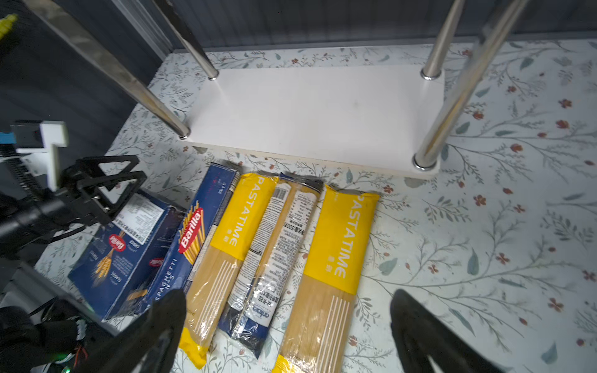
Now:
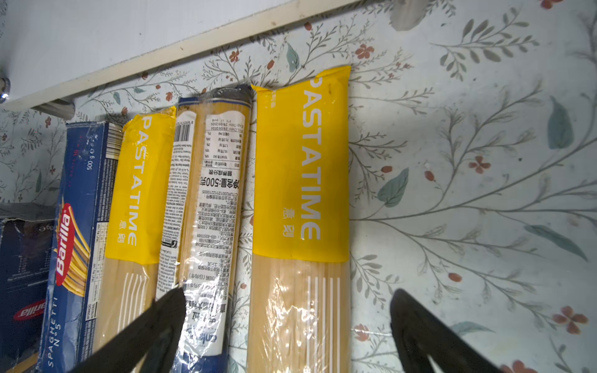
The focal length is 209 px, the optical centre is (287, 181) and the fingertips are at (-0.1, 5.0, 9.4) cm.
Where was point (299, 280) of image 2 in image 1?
[327, 296]
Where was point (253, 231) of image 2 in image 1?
[306, 262]
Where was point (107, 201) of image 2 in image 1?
[221, 213]
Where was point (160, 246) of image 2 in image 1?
[248, 251]
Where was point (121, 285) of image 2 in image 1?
[219, 266]
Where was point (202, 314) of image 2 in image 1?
[264, 299]
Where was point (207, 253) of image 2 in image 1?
[277, 265]
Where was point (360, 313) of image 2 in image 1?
[354, 329]
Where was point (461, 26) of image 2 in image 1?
[438, 197]
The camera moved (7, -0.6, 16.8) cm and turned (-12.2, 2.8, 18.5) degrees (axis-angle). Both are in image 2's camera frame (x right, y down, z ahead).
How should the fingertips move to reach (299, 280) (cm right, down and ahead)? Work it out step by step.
Match in image 1: (327, 296)
Lens distortion: small, but non-square pixels can throw off triangulation
Depth ≈ 16.1 cm
Right of the camera ≈ 0.9 cm
Down from the camera ≈ 7.1 cm
Offset = (right, down, depth) - fingertips = (0.9, 7.1, 16.1) - (-0.1, 5.0, 9.4) = (1.0, 2.1, 6.7) cm
Between the fingers? no
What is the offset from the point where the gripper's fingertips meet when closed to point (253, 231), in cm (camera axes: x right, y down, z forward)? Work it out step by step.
Match in image 1: (306, 262)
Lens distortion: small
With the camera's turn undone = (306, 262) rotated by (12.2, -2.8, -18.5) degrees = (312, 207)
Parallax in x = 312 - 253 = 59 px
Pixels from centre = 312 - 287 = 25 px
Depth = (focal length · move right - pixels from centre · move ahead) / parallax = (209 · 7 - 25 · 16.8) / 59 = (1463 - 420) / 59 = 1043 / 59 = 17.7 cm
Right of the camera ≈ -2.8 cm
Down from the camera ≈ 3.9 cm
Offset = (right, down, depth) - fingertips = (-2.8, 3.9, 17.7) - (-0.1, 5.0, 9.4) = (-2.7, -1.1, 8.3) cm
Between the fingers? no
